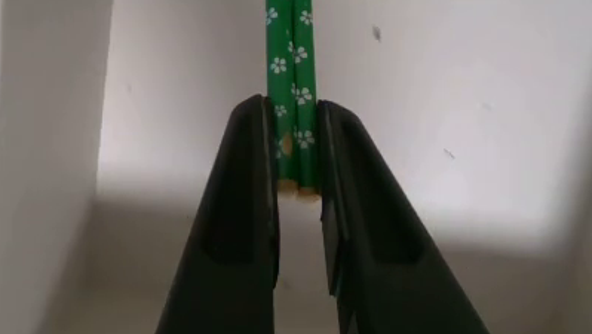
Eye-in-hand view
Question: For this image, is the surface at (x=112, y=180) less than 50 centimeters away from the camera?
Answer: yep

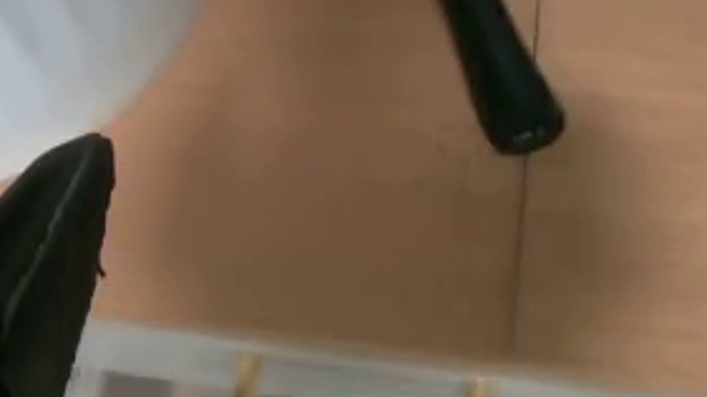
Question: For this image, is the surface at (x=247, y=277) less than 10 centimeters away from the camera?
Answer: nope

